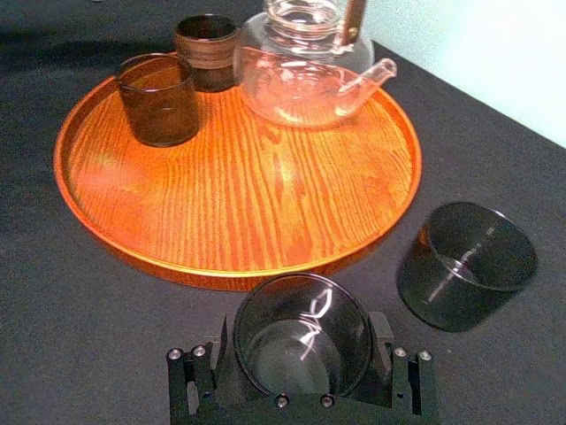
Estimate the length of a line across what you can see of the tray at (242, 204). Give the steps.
True span ≈ 28.2 cm
Edges: (56, 178), (414, 195)
Span in the image = √((414 − 56)² + (195 − 178)²) = 358 px
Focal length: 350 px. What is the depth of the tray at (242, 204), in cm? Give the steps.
Distance = focal length × true span ÷ span in the image = 350 × 28.2 ÷ 358 = 27.6 cm
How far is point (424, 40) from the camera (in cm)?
45.8
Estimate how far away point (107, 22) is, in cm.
50.1
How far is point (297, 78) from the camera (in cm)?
31.3
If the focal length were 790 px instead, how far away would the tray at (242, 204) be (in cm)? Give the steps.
Distance = focal length × true span ÷ span in the image = 790 × 28.2 ÷ 358 = 62.2 cm
